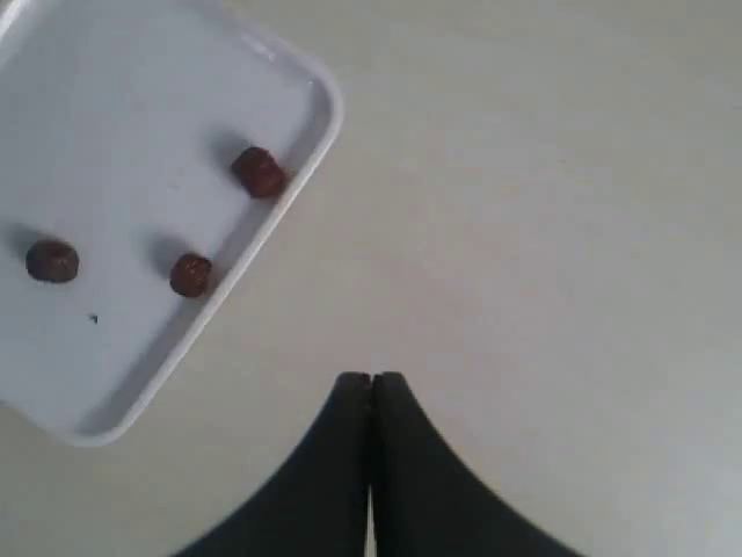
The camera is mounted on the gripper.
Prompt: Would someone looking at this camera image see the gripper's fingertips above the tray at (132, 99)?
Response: no

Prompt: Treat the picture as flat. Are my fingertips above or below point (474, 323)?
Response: below

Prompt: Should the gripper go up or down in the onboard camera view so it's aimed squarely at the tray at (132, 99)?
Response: up

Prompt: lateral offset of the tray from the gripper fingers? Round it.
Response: left by 0.13 m

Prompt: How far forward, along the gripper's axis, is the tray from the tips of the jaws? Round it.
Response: 0.24 m

